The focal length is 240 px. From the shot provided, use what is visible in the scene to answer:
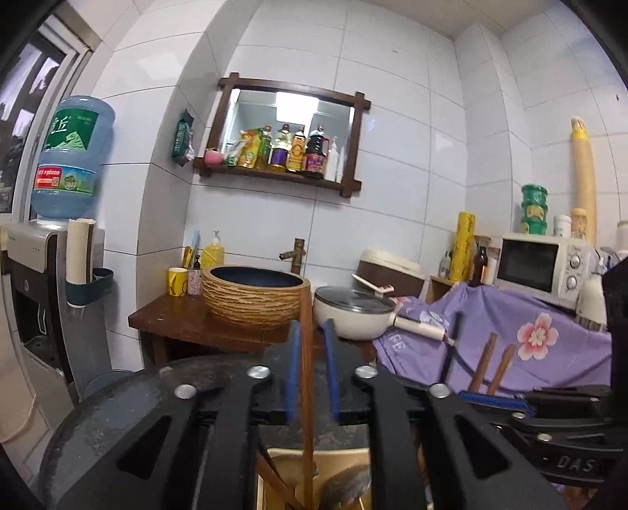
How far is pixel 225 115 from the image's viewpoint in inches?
36.99

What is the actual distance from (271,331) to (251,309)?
0.338ft

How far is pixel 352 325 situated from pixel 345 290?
0.194m

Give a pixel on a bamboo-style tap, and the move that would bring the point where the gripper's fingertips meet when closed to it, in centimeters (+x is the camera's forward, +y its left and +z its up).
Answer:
(296, 255), offset (87.3, 7.1, 7.0)

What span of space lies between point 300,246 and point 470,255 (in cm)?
84.0

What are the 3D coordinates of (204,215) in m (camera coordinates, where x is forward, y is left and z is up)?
(1.013, 0.503, 0.219)

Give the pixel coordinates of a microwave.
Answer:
(543, 268)

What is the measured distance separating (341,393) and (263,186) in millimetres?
1071

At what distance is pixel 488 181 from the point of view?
1.006 metres

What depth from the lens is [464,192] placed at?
3.919ft

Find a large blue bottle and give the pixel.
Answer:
(72, 157)

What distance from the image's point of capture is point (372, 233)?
3.750 feet

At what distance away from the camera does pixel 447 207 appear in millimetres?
1189

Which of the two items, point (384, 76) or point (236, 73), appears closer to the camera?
point (236, 73)

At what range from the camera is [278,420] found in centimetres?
6.5

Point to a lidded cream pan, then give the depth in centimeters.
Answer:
(353, 310), 69.4 centimeters

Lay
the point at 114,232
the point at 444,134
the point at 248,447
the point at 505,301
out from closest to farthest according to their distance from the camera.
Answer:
the point at 248,447, the point at 114,232, the point at 505,301, the point at 444,134

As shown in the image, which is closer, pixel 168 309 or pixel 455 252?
pixel 168 309

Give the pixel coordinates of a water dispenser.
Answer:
(55, 274)

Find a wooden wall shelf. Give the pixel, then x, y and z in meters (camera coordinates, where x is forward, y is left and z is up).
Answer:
[274, 174], at (0.963, 0.164, 0.376)

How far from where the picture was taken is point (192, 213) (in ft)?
3.287

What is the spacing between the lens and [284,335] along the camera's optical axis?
2.304ft

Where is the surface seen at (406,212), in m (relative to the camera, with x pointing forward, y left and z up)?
(1.156, -0.475, 0.261)
